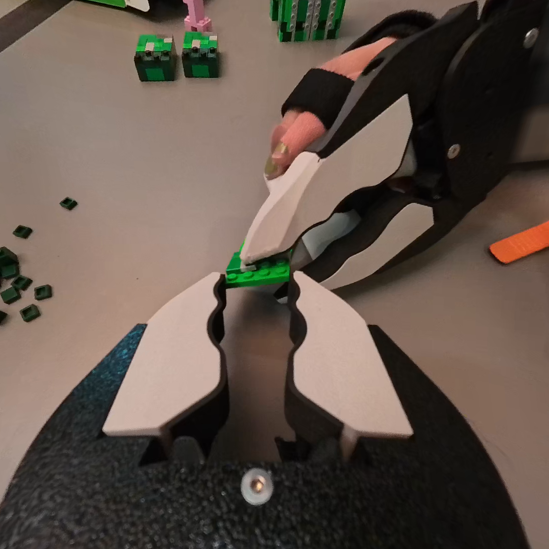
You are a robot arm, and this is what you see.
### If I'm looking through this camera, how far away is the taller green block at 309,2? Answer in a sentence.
In camera coordinates, the taller green block at 309,2 has a depth of 30.0 cm.

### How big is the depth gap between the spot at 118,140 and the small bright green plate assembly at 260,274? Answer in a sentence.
The spot at 118,140 is more remote from the camera than the small bright green plate assembly at 260,274 by 9.7 cm.

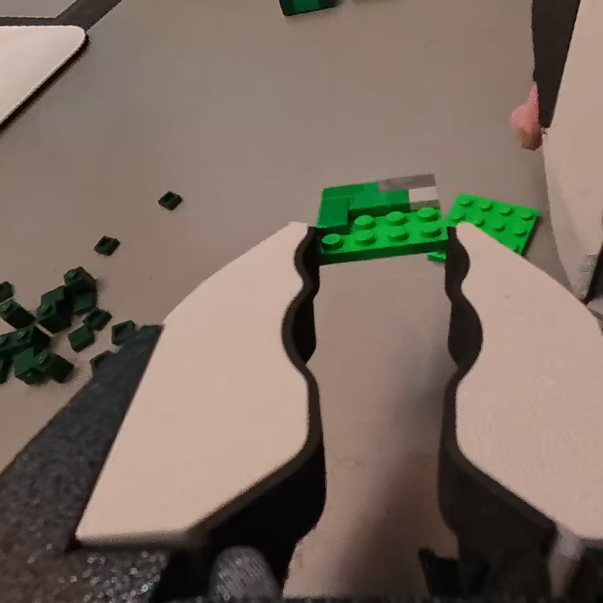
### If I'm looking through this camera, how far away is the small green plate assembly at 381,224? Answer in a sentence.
In camera coordinates, the small green plate assembly at 381,224 has a depth of 13.7 cm.

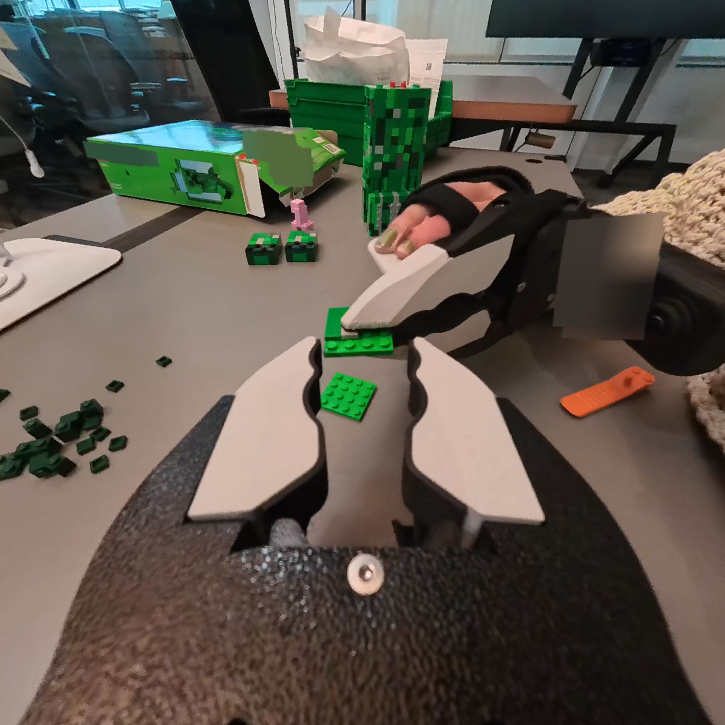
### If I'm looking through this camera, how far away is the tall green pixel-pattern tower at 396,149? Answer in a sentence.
In camera coordinates, the tall green pixel-pattern tower at 396,149 has a depth of 34.8 cm.

